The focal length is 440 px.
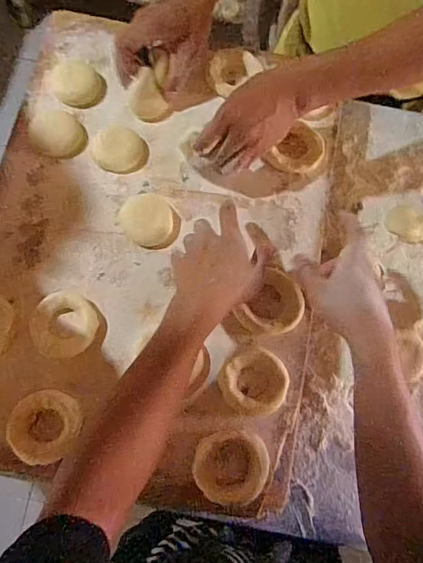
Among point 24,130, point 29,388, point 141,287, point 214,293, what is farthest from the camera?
point 24,130

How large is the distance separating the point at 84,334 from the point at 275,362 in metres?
0.223

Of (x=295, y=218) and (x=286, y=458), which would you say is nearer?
(x=286, y=458)

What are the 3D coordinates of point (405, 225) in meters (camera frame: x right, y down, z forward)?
(0.270, -0.077, 0.619)

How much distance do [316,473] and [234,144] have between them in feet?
1.361

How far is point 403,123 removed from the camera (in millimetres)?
697

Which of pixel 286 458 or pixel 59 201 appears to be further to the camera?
pixel 59 201

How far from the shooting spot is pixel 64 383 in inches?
18.93

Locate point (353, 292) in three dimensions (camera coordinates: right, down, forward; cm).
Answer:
(14.1, 1.2, 43.4)

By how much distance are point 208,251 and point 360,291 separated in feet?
0.519

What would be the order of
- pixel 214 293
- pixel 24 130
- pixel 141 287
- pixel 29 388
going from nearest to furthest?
pixel 214 293 → pixel 29 388 → pixel 141 287 → pixel 24 130

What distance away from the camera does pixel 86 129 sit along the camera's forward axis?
58.5 cm

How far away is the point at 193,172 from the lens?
0.579m

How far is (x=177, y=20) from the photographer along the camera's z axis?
0.562 meters

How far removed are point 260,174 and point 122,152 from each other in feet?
0.600

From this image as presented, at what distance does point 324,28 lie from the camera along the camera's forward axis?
27.66 inches

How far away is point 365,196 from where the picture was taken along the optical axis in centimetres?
66.1

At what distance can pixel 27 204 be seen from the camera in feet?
1.806

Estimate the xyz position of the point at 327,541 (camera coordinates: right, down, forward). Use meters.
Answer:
(0.139, 0.313, 0.504)

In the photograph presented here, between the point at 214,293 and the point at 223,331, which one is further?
the point at 223,331

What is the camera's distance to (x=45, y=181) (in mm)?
562

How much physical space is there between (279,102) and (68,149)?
0.268 metres

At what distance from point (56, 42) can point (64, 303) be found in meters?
0.373
